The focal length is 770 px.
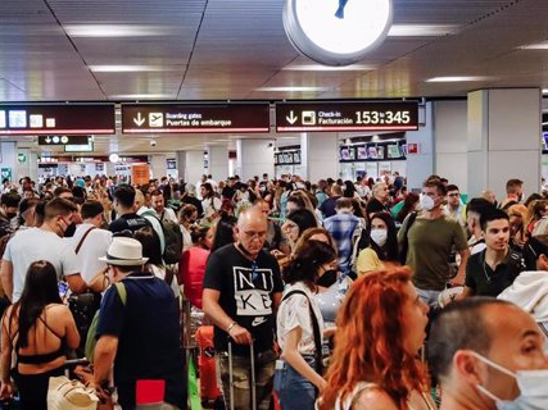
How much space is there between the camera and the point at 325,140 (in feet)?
80.0

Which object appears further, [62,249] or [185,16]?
[185,16]

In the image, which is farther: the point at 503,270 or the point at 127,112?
the point at 127,112

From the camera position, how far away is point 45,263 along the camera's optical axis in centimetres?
493

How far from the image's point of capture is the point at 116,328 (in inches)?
174

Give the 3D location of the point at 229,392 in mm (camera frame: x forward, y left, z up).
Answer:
(5078, 299, -1253)

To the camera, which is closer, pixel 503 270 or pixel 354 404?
pixel 354 404

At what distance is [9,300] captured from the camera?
22.6ft

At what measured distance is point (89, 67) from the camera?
1153 centimetres

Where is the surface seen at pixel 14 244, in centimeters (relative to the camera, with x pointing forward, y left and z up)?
(634, 218, -33)

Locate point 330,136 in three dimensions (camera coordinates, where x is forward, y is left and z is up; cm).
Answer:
(2423, -176, 215)

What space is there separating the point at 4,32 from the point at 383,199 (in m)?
6.95

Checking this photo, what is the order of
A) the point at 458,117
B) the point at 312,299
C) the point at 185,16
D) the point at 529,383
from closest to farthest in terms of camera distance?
the point at 529,383, the point at 312,299, the point at 185,16, the point at 458,117

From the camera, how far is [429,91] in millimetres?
16208

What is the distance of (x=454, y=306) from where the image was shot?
2.12m

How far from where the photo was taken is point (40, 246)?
6276mm

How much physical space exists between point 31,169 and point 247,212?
42113 millimetres

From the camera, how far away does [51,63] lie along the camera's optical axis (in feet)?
36.2

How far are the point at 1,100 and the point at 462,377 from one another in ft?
51.5

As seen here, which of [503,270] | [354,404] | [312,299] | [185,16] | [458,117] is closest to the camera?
[354,404]

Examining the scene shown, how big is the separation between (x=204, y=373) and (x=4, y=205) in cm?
485

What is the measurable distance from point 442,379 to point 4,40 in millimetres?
8289

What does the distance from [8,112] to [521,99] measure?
33.9 feet
